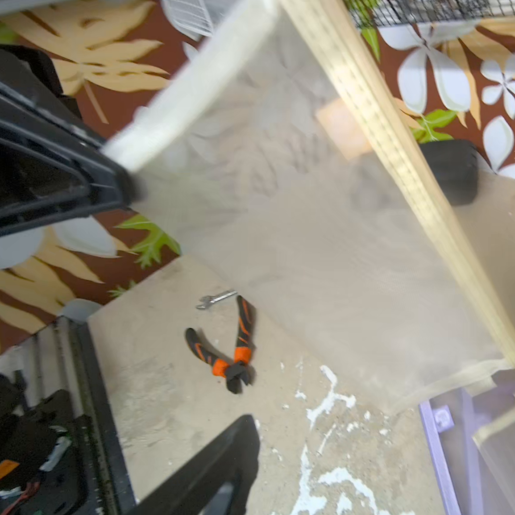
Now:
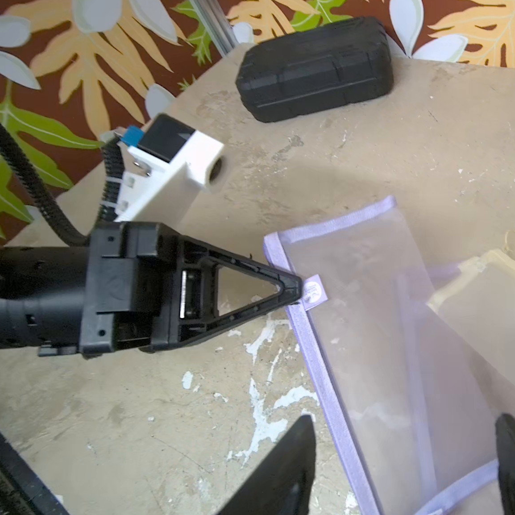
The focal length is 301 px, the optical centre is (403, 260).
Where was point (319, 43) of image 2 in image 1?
hidden
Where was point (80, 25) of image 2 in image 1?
[252, 123]
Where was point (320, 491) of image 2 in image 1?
out of view
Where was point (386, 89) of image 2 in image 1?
[469, 199]
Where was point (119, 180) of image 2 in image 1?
moved
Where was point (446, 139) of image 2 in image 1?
out of view
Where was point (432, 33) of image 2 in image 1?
out of view
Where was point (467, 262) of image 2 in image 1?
out of view
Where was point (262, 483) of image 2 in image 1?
on the gripper
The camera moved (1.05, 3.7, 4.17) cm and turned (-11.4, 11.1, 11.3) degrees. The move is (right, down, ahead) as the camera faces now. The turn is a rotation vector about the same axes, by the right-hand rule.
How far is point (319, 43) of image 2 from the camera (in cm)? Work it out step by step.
Match in image 1: hidden, so can't triangulate
Depth ≈ 48.1 cm
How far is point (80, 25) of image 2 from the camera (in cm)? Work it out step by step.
Match in image 1: (252, 123)
Lens distortion: small, but non-square pixels can throw off triangulation
Depth ≈ 50.8 cm
